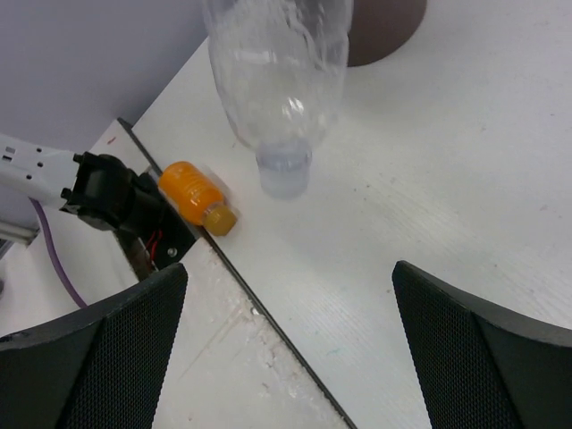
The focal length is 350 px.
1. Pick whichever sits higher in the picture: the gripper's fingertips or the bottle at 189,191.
the bottle at 189,191
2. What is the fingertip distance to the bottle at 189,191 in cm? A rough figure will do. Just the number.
34
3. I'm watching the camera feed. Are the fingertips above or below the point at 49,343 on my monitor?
above
